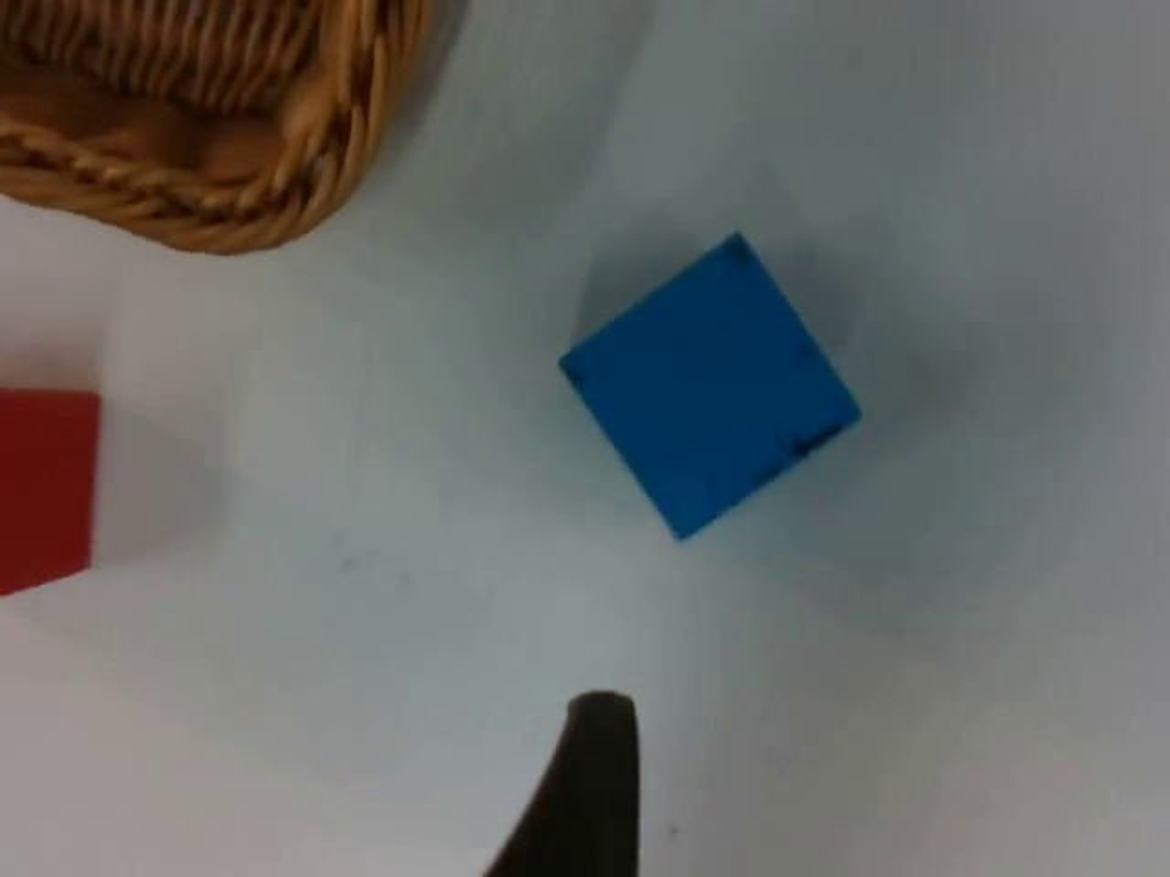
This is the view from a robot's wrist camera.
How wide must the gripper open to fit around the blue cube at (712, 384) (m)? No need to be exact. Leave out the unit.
0.05
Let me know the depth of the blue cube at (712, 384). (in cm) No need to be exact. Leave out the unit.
25
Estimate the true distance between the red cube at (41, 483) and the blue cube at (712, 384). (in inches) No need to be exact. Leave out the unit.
7
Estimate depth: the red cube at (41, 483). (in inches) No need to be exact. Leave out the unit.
11
